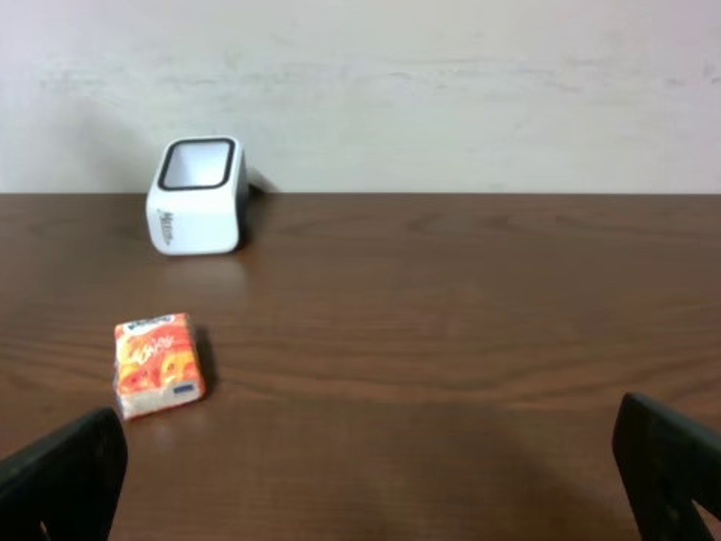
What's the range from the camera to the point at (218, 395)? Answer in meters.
0.328 meters
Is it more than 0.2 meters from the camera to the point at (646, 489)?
Nope
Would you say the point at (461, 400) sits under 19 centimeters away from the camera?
Nope
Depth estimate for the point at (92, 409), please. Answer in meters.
0.322 meters
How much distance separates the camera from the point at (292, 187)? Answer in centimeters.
61.7 centimeters
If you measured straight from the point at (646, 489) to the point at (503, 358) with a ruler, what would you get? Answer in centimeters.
27.2 centimeters
